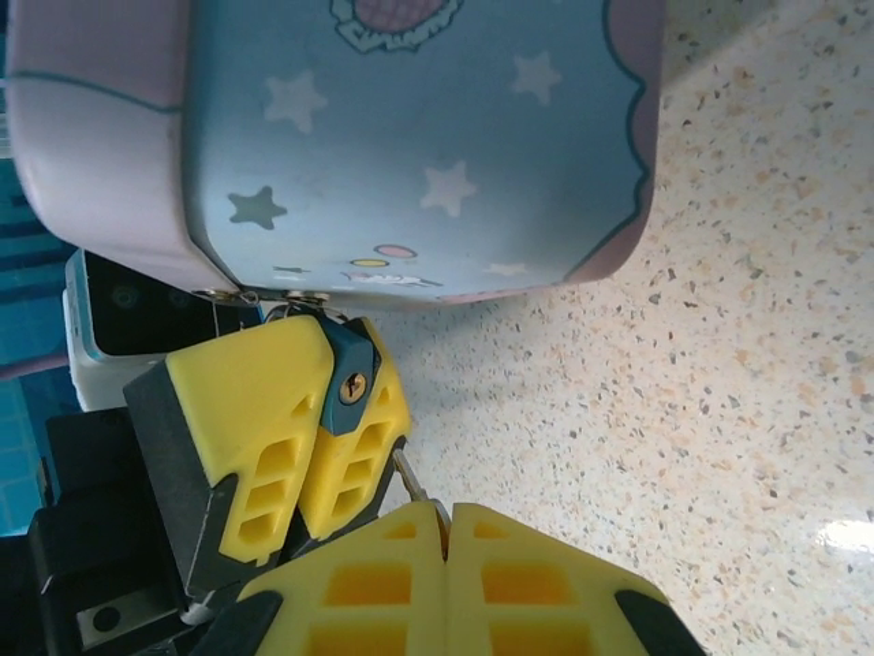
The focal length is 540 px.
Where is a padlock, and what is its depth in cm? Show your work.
Location: (350, 366)
Edges: (347, 324), (351, 431)
Size in the image = sqrt((351 - 347)^2 + (431 - 324)^2) = 107 px
Real size: about 2.7 cm
Distance = focal length * real size / size in the image = 540 * 2.7 / 107 = 13.6 cm
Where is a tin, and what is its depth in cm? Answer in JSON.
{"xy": [409, 137], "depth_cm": 6.1}
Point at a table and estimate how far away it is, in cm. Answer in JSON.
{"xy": [710, 342], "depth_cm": 14.7}
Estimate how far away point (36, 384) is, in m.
0.664
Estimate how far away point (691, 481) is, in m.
0.164
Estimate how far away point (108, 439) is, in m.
0.154
